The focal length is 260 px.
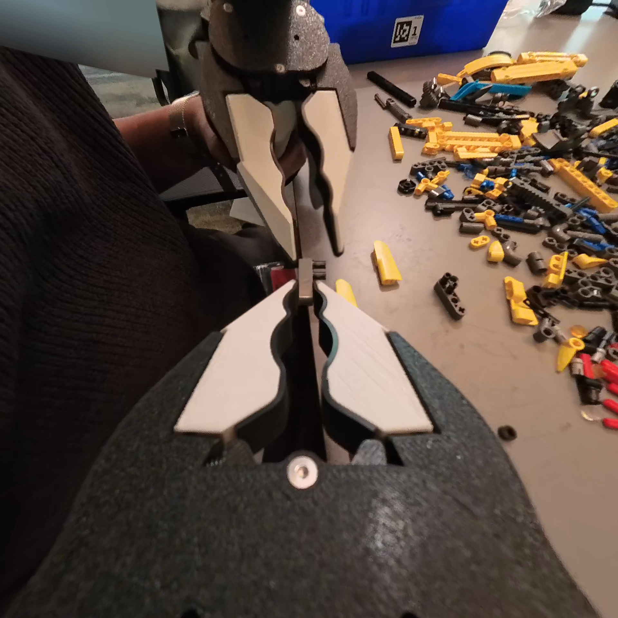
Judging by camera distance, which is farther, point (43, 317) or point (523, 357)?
point (523, 357)

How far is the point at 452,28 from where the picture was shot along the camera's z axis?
1.232 ft

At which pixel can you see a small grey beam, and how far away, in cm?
[305, 281], 14.7 cm

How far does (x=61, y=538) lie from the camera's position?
48 millimetres

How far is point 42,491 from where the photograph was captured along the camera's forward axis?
12.6cm

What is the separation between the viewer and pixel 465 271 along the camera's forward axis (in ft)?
0.646

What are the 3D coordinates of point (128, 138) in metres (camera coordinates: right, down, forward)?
(-0.177, -0.168, 0.255)

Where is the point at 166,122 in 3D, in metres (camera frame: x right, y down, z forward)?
(-0.133, -0.174, 0.242)

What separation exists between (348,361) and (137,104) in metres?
2.792

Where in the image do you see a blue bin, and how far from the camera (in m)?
[418, 30], 0.373 m

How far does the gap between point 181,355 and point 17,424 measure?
0.262 ft

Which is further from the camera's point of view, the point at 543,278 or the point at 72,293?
the point at 543,278

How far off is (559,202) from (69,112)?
0.351 metres

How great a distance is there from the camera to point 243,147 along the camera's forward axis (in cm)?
15.0

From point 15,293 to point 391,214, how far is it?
24.5 cm

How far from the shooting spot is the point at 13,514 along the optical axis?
0.388ft

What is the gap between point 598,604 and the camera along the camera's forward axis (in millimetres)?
108

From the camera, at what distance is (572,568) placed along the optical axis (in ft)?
0.374

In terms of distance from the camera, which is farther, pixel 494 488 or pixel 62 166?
pixel 62 166
